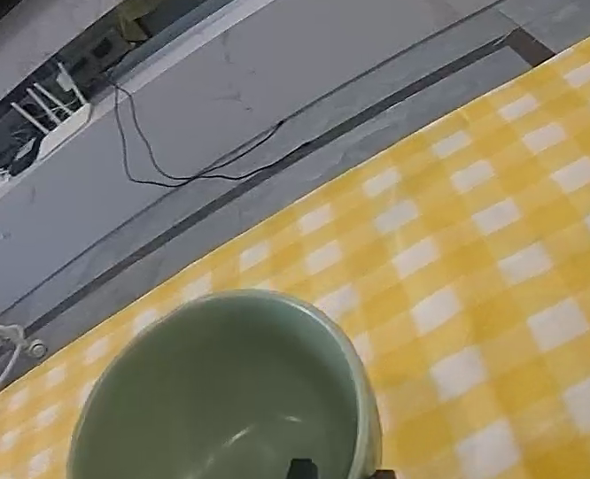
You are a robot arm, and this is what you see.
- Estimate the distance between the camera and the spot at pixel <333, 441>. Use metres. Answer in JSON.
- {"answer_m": 0.18}
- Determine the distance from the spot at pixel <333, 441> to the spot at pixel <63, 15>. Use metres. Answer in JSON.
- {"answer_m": 1.84}
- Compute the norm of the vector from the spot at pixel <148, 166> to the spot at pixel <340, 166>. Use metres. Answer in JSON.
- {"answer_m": 0.59}
